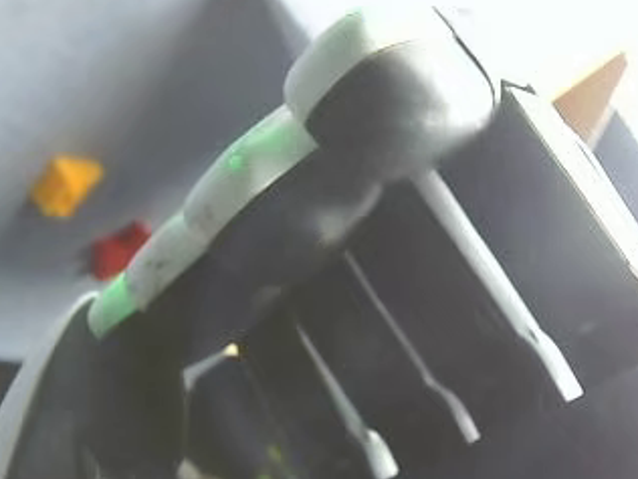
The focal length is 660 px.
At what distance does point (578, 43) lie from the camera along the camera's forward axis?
0.34 metres

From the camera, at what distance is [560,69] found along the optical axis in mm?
332

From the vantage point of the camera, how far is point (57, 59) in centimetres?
38.6

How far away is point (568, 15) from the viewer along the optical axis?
13.40 inches

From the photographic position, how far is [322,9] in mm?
370
